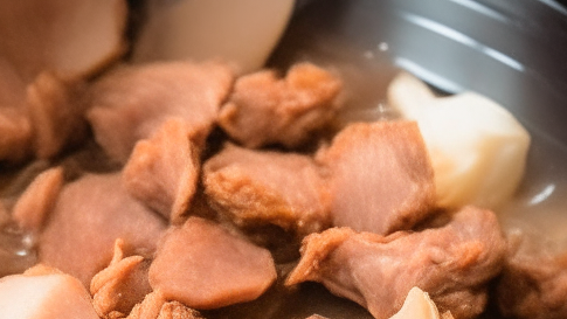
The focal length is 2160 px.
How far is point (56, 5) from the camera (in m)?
0.460
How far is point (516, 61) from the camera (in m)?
0.453
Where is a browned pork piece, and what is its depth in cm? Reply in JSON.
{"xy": [409, 264], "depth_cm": 39.4}
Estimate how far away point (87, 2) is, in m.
0.460
